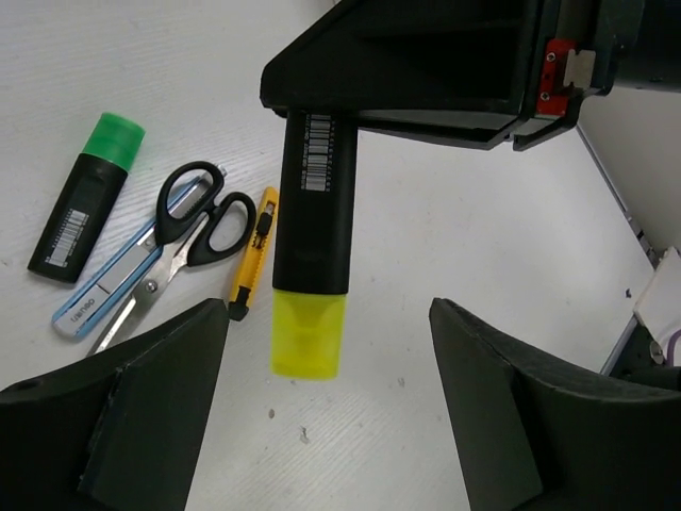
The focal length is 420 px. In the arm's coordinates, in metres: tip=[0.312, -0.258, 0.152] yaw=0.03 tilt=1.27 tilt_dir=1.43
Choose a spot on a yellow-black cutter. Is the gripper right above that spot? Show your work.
Yellow-black cutter: at (247, 277)
Spot straight below the gripper: (327, 306)
Offset right in the picture ≈ 0.007 m, ignoring height (the point only appears left of the landing spot because of the viewpoint)
Offset up in the picture ≈ 0.049 m
Picture right, in the arm's axes = (cos(yaw), sin(yaw)) = (cos(0.03), sin(0.03)) = (1.000, 0.030)
Picture up, in the arm's axes = (-sin(yaw), cos(yaw)) = (-0.030, 1.000)
Move = offset right * picture right + offset up * picture up = 0.007 * (1.000, 0.030) + 0.049 * (-0.030, 1.000) = (0.006, 0.049) m
Goal = tip + move = (0.312, -0.258) + (0.006, 0.049) = (0.318, -0.209) m
Length of the move = sqrt(0.006^2 + 0.049^2) = 0.049 m
Lined up (within 0.02 m)? 0.049 >= 0.02, so no
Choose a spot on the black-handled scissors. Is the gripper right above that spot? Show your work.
Black-handled scissors: at (183, 236)
Spot straight below the gripper: (327, 306)
Offset right in the picture ≈ -0.037 m
Offset up in the picture ≈ 0.067 m
Picture right, in the arm's axes = (cos(yaw), sin(yaw)) = (cos(0.03), sin(0.03)) = (1.000, 0.030)
Picture up, in the arm's axes = (-sin(yaw), cos(yaw)) = (-0.030, 1.000)
Move = offset right * picture right + offset up * picture up = -0.037 * (1.000, 0.030) + 0.067 * (-0.030, 1.000) = (-0.039, 0.066) m
Goal = tip + move = (0.312, -0.258) + (-0.039, 0.066) = (0.273, -0.192) m
Length of the move = sqrt((-0.039)^2 + 0.066^2) = 0.077 m
Lined up (within 0.02 m)? 0.077 >= 0.02, so no
